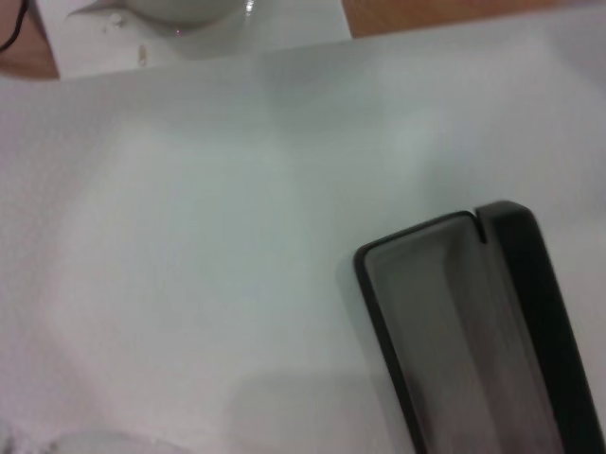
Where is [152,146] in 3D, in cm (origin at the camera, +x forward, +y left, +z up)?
(27.1, 7.4, 3.9)

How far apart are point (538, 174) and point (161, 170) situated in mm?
207

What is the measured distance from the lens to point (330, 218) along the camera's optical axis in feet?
0.969

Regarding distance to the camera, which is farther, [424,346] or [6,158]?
[424,346]

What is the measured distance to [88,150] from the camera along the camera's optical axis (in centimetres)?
26.3

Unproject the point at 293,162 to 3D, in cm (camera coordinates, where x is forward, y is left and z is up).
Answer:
(28.9, 0.8, 3.4)

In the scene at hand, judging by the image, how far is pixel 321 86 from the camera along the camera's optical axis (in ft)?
0.958

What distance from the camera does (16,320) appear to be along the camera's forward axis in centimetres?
25.8

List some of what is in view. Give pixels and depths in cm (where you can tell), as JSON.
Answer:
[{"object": "brown wooden strip", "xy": [446, 12]}, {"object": "case", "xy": [472, 331], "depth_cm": 31.0}]

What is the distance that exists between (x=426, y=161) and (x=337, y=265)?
0.074 m

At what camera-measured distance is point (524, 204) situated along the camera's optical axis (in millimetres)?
325

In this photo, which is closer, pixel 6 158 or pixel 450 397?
pixel 6 158

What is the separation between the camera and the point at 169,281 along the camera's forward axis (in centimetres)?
27.5

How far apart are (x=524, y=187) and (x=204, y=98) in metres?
0.182

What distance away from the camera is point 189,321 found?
0.278m

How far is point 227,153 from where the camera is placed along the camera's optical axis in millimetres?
280

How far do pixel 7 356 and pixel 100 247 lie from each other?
0.062 meters
